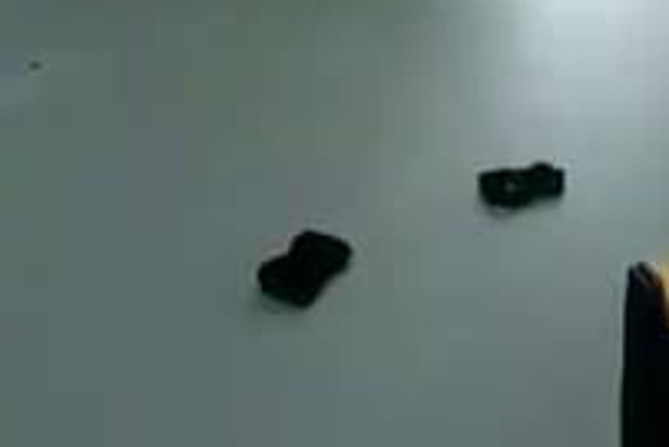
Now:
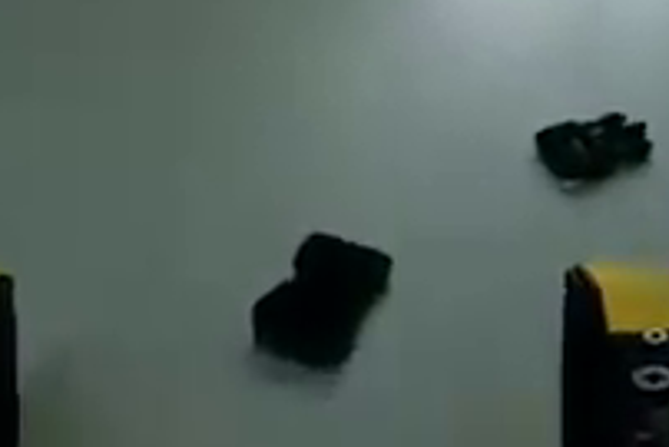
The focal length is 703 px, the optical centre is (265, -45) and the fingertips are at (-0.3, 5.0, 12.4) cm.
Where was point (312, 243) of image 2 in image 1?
[303, 236]
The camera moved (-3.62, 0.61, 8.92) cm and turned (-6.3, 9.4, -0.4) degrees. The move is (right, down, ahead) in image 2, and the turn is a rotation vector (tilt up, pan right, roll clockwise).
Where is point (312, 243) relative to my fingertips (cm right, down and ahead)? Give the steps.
Same point in image 1: (303, 236)
Lens distortion: large, but it has little effect on this depth
With the camera's turn undone = (303, 236) rotated by (6.3, -9.4, 0.4) degrees = (186, 151)
Parallax in x = 186 - 312 = -126 px
Pixels from centre = 186 - 265 = -79 px
Depth = (focal length * move right - pixels from centre * move ahead) / parallax = (703 * (-3.62) - (-79) * 8.92) / (-126) = (-2544.86 - (-704.68)) / (-126) = -1840.18 / (-126) = 14.6 cm
Right of the camera: about 1.0 cm
Down from the camera: about 6.4 cm
Offset = (right, down, depth) - fingertips = (1.0, 6.4, 14.6) - (-0.3, 5.0, 12.4) = (1.3, 1.4, 2.2) cm
Between the fingers? no
